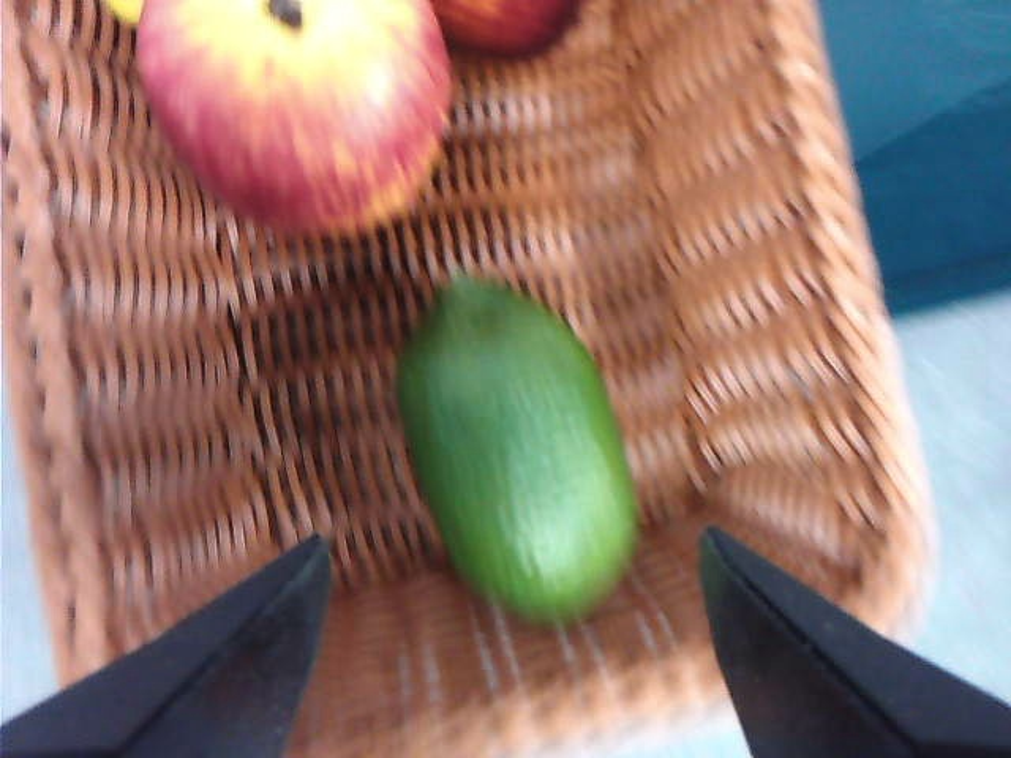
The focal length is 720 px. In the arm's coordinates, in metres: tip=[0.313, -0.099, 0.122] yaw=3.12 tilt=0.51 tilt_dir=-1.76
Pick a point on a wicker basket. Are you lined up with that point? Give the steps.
Wicker basket: pixel (744, 318)
Spot straight below the gripper: (506, 536)
Offset right in the image ≈ 0.067 m
Offset up in the image ≈ 0.056 m
Image right, in the arm's axes = (cos(yaw), sin(yaw)) = (cos(3.12), sin(3.12)) = (-1.000, 0.022)
Image up, in the arm's axes = (-sin(yaw), cos(yaw)) = (-0.022, -1.000)
Move = offset right × image right + offset up × image up = 0.067 × (-1.000, 0.022) + 0.056 × (-0.022, -1.000) = (-0.068, -0.055) m
Target = tip + move = (0.313, -0.099) + (-0.068, -0.055) = (0.245, -0.154) m
Distance to move = √((-0.068)² + (-0.055)²) = 0.087 m
Lined up (within 0.02 m)? 0.087 ≥ 0.02, so no
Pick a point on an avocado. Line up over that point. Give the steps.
Avocado: pixel (515, 449)
Spot straight below the gripper: (506, 536)
Offset right in the image ≈ 0.002 m
Offset up in the image ≈ 0.020 m
Image right, in the arm's axes = (cos(yaw), sin(yaw)) = (cos(3.12), sin(3.12)) = (-1.000, 0.022)
Image up, in the arm's axes = (-sin(yaw), cos(yaw)) = (-0.022, -1.000)
Move = offset right × image right + offset up × image up = 0.002 × (-1.000, 0.022) + 0.020 × (-0.022, -1.000) = (-0.002, -0.020) m
Target = tip + move = (0.313, -0.099) + (-0.002, -0.020) = (0.311, -0.119) m
Distance to move = √((-0.002)² + (-0.020)²) = 0.02010 m
Lined up already (within 0.02 m)? 0.02010 ≥ 0.02, so no
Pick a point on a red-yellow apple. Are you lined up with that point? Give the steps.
Red-yellow apple: pixel (293, 105)
Spot straight below the gripper: (506, 536)
Offset right in the image ≈ -0.046 m
Offset up in the image ≈ 0.091 m
Image right, in the arm's axes = (cos(yaw), sin(yaw)) = (cos(3.12), sin(3.12)) = (-1.000, 0.022)
Image up, in the arm's axes = (-sin(yaw), cos(yaw)) = (-0.022, -1.000)
Move = offset right × image right + offset up × image up = -0.046 × (-1.000, 0.022) + 0.091 × (-0.022, -1.000) = (0.044, -0.092) m
Target = tip + move = (0.313, -0.099) + (0.044, -0.092) = (0.357, -0.191) m
Distance to move = √(0.044² + (-0.092)²) = 0.102 m
Lined up (within 0.02 m)? 0.102 ≥ 0.02, so no
